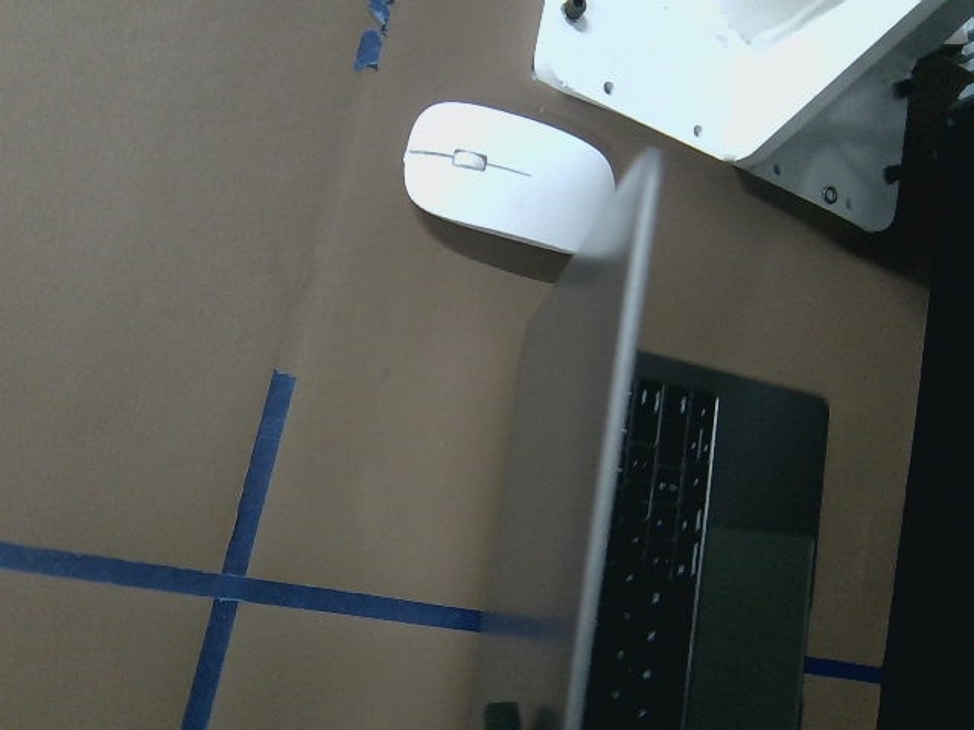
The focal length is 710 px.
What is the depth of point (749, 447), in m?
0.393
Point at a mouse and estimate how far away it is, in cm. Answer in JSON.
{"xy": [495, 171], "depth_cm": 33.4}
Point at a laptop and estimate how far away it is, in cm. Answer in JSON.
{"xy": [655, 563], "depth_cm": 35.9}
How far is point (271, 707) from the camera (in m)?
0.295
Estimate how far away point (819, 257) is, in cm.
42.9
